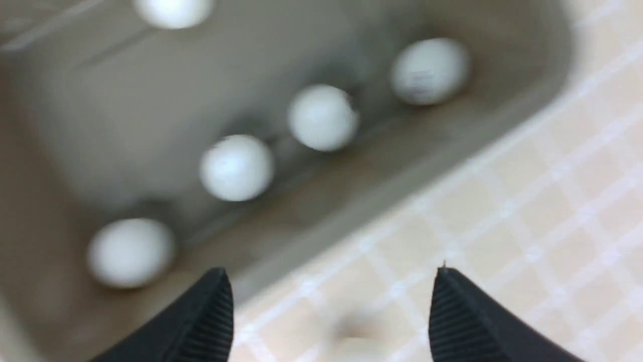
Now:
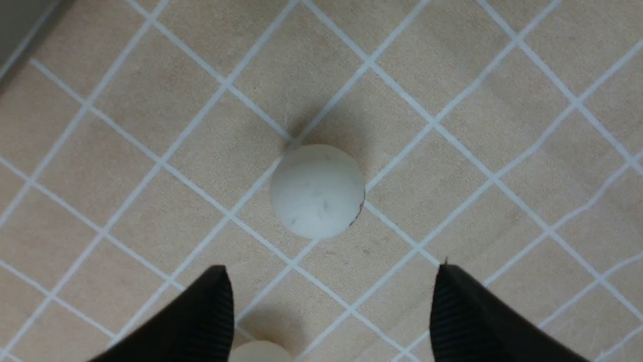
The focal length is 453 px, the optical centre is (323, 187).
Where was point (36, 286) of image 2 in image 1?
out of view
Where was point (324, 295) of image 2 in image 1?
out of view
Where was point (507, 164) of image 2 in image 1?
out of view
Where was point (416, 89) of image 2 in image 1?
hidden
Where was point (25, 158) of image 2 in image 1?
hidden
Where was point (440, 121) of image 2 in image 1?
hidden
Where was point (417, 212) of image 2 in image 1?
out of view
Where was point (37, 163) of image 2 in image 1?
hidden
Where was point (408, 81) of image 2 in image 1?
hidden
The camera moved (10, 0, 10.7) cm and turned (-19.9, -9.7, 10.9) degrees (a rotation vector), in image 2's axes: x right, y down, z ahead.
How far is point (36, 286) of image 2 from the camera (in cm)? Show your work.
In image 1: out of view, so can't triangulate
Estimated depth: about 22.8 cm
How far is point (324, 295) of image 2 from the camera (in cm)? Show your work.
In image 1: out of view, so can't triangulate
Estimated depth: about 22.8 cm
